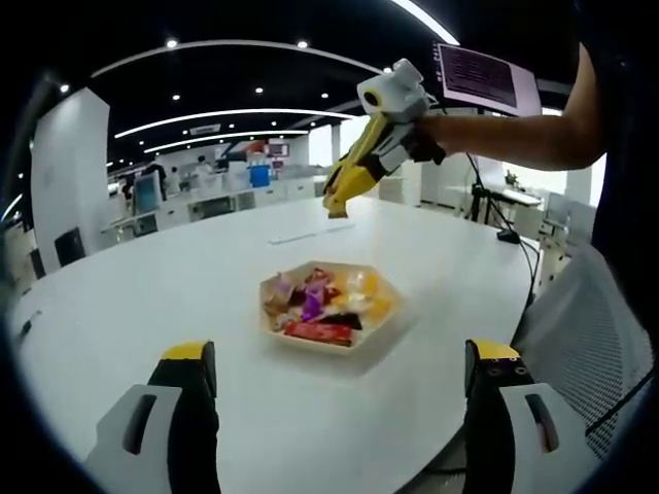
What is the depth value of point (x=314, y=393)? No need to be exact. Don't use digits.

nineteen centimetres

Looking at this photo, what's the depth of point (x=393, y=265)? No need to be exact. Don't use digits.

forty-six centimetres

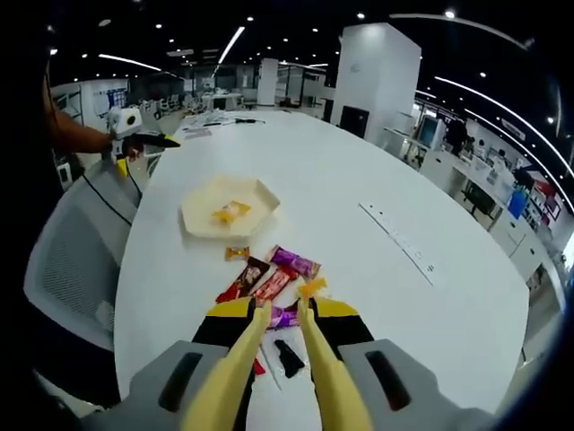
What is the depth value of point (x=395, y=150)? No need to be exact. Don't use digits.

two hundred eighty-one centimetres

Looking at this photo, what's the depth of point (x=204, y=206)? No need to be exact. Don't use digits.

forty centimetres

